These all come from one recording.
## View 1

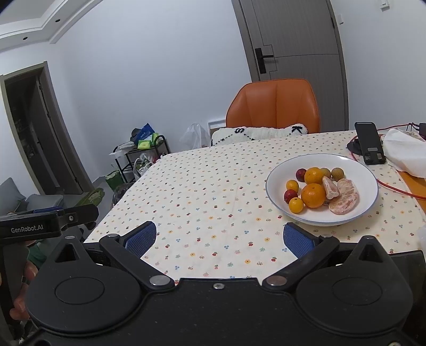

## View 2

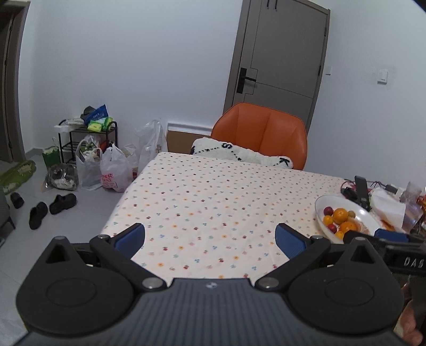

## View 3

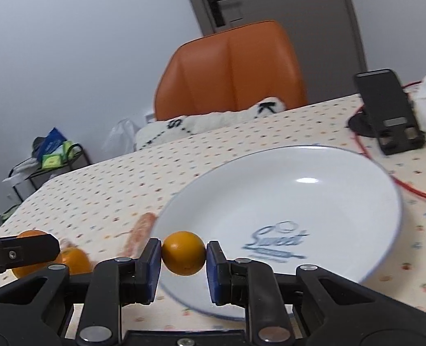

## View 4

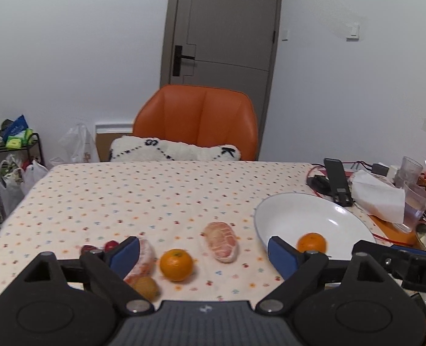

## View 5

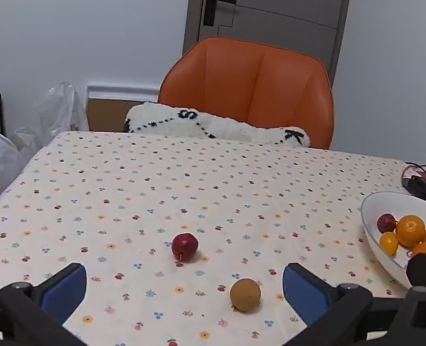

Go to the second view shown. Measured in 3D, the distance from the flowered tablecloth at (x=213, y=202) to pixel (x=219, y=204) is 0.5 inches.
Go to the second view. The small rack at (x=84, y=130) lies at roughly 61.2 inches from the camera.
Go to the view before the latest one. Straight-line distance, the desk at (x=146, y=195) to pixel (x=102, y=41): 58.3 inches.
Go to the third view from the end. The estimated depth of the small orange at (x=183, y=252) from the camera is 5.1 inches.
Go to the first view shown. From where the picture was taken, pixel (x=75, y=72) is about 70.0 inches away.
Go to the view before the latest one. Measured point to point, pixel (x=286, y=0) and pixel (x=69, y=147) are 77.3 inches apart.
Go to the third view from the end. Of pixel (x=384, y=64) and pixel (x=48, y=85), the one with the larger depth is pixel (x=48, y=85).
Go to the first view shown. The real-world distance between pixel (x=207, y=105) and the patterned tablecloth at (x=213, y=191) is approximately 60.2 inches.
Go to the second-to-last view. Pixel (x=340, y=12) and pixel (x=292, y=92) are 27.3 inches apart.
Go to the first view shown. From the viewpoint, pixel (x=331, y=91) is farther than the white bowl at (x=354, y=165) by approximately 44.9 inches.
